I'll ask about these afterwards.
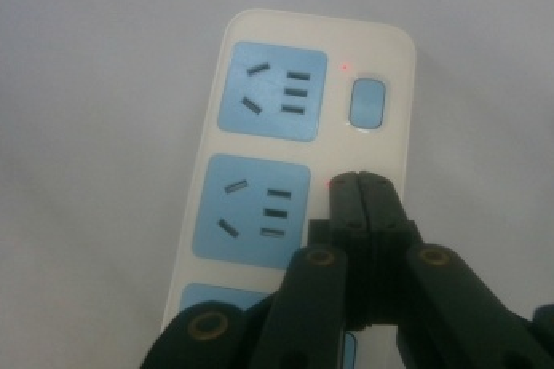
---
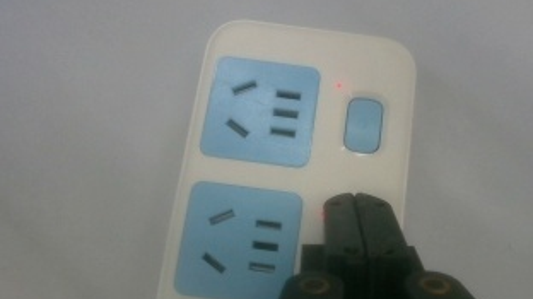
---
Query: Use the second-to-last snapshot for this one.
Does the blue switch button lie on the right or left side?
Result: Right.
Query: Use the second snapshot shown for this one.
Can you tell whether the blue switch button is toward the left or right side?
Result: Right.
